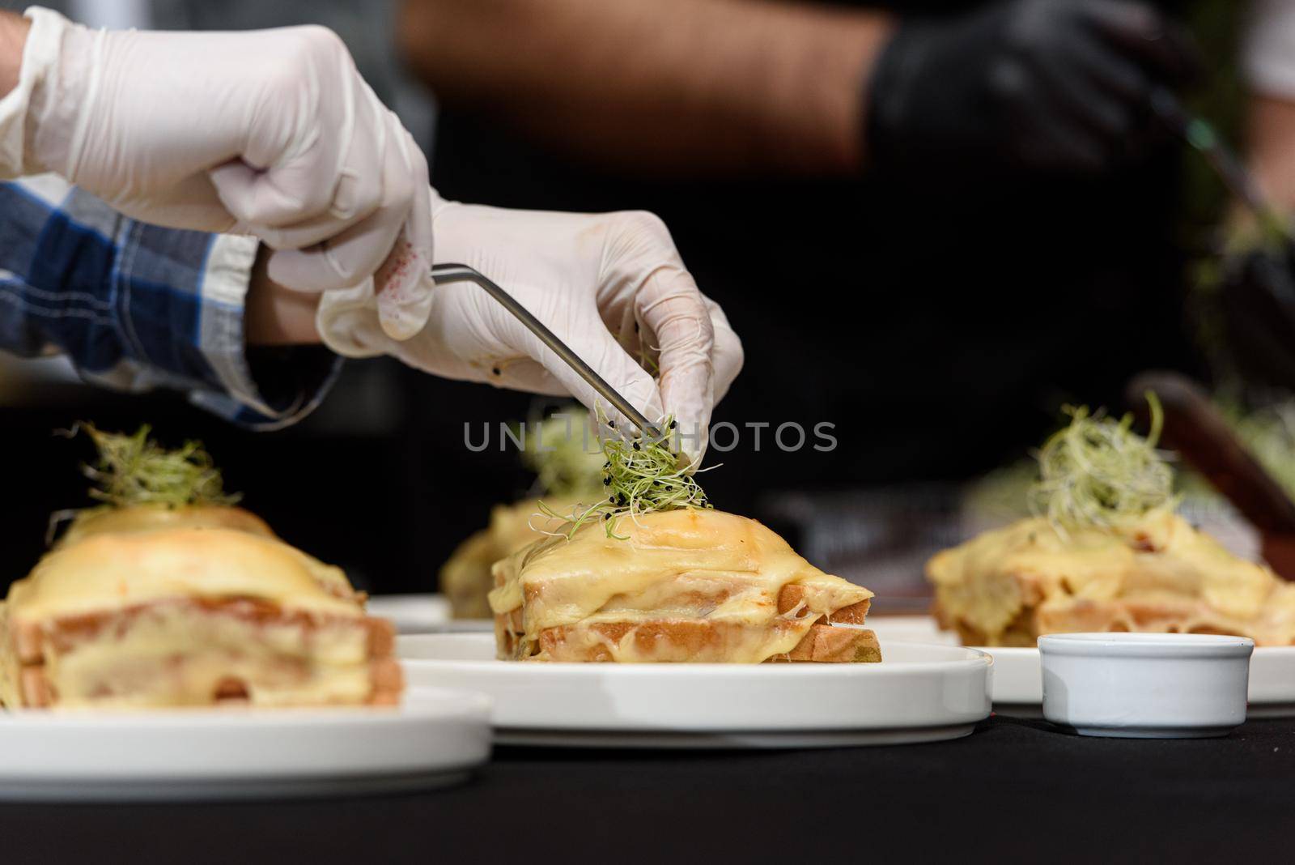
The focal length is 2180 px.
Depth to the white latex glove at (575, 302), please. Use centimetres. The camera is 86.2 centimetres from the white latex glove at (575, 302).
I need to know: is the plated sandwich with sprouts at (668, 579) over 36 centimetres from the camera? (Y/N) Y.
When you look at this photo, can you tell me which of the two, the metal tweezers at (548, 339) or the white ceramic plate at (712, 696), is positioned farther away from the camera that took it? The metal tweezers is further away.
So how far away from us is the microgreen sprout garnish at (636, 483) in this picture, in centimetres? It's about 79.2 centimetres away.
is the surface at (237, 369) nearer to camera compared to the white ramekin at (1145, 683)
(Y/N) N.
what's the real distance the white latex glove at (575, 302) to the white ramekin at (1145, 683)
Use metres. ~0.273 metres
